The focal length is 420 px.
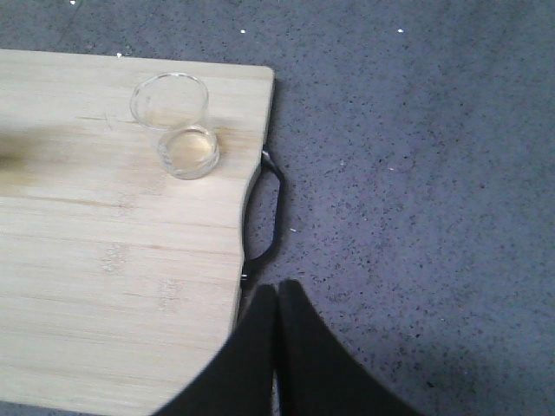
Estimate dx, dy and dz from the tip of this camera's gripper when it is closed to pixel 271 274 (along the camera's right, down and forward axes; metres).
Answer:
(-0.007, 0.020, 0.174)

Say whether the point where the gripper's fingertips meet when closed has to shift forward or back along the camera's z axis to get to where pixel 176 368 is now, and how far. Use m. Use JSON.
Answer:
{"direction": "forward", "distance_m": 0.129}

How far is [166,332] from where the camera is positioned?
257 millimetres

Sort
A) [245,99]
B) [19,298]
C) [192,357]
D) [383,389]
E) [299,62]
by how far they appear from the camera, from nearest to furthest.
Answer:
[383,389], [192,357], [19,298], [245,99], [299,62]

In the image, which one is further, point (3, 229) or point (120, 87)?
point (120, 87)

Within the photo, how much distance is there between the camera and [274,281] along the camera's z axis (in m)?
0.289

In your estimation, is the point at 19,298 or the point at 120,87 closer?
the point at 19,298

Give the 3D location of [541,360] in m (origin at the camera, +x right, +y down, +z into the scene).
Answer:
(0.160, 0.099, 0.262)

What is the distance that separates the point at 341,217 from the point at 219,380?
248 millimetres

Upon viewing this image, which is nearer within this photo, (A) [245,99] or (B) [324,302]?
(B) [324,302]

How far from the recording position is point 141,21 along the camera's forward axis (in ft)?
1.412

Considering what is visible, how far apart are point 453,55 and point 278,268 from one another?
264 mm

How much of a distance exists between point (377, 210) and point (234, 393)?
262mm

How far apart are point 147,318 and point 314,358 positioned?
208 mm

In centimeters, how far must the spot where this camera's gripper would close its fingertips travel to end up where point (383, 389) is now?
5.0

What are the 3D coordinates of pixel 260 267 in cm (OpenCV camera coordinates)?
(-1.4, 4.7, 29.2)

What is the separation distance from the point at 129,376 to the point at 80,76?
0.254m

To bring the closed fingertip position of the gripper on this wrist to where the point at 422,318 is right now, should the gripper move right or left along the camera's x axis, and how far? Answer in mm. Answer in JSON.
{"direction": "right", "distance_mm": 91}

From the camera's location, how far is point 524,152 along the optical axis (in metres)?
0.340

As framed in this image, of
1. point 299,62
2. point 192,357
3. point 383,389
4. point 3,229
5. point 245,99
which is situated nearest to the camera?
point 383,389

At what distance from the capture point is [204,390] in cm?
6.9

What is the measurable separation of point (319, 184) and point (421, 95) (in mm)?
130

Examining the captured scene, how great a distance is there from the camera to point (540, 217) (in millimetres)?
311

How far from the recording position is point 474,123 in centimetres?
35.6

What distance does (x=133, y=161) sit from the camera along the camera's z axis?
32.1cm

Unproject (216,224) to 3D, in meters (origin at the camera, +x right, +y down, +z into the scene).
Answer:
(-0.044, 0.017, 0.292)

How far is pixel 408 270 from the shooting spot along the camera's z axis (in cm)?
29.2
